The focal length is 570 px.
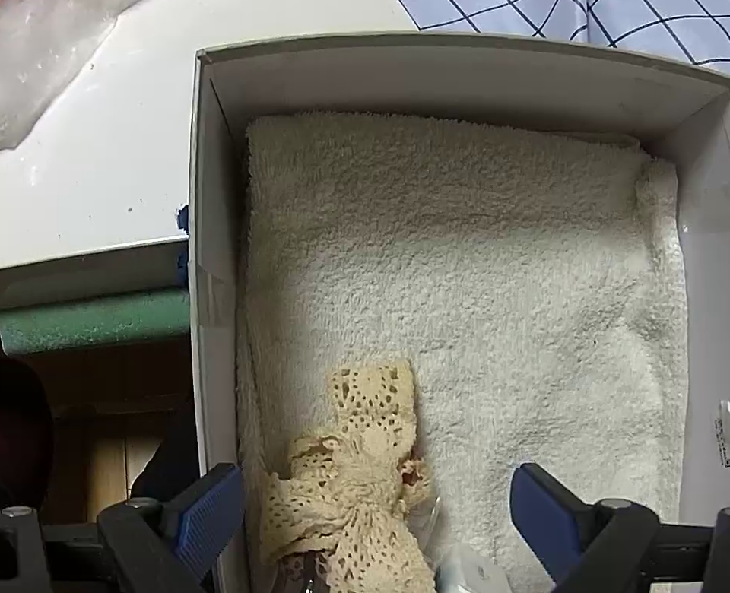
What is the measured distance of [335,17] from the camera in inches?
13.61

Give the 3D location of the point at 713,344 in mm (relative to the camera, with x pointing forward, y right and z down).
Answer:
(203, 144, 17)

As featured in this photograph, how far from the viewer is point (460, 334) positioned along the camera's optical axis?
0.751ft

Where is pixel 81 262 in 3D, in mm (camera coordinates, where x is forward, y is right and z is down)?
(273, -149, -20)

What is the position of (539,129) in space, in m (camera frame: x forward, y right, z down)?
(0.223, 0.072, -0.071)

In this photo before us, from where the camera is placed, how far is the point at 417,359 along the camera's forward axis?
227 mm

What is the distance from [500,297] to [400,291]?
4.2 cm

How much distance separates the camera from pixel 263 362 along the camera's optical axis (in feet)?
0.722

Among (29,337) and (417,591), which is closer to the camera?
(417,591)

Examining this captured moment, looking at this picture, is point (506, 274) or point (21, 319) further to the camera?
point (21, 319)

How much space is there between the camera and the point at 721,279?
196 millimetres

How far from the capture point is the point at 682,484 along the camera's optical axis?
22.0 centimetres

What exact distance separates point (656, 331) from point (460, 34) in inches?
6.15

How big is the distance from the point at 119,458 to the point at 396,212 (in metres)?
0.401

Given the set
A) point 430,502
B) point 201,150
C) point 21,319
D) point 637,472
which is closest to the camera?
point 201,150

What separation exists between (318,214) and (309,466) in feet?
0.313

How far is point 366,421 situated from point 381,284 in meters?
0.055

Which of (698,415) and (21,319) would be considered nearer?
(698,415)

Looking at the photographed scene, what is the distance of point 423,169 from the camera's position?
21.5 cm

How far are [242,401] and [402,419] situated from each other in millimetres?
61

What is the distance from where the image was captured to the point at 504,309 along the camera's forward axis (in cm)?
23.1

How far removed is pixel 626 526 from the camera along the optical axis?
80 mm

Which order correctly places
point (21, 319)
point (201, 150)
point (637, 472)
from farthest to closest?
1. point (21, 319)
2. point (637, 472)
3. point (201, 150)
